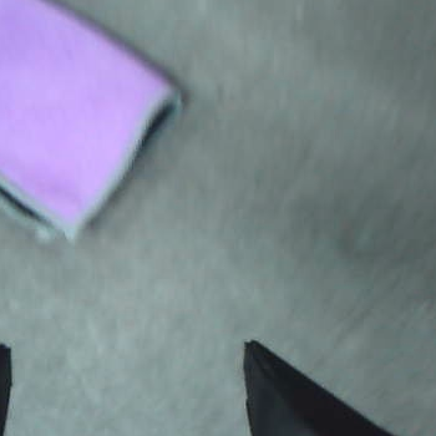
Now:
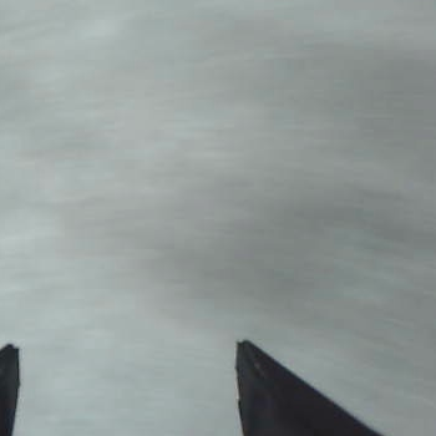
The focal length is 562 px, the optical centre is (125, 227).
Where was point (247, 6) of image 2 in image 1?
out of view
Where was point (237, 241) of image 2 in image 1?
out of view
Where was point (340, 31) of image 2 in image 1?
out of view
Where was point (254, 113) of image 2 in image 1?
out of view
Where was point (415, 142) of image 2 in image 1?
out of view
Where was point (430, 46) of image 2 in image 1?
out of view
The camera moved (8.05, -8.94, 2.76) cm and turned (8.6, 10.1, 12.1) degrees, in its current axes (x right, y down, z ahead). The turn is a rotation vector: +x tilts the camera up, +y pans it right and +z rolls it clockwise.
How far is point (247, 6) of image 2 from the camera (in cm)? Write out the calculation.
Same point in image 1: out of view, so can't triangulate
Estimated depth ≈ 29.7 cm
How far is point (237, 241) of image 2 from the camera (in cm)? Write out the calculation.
Same point in image 1: out of view, so can't triangulate
Estimated depth ≈ 26.9 cm
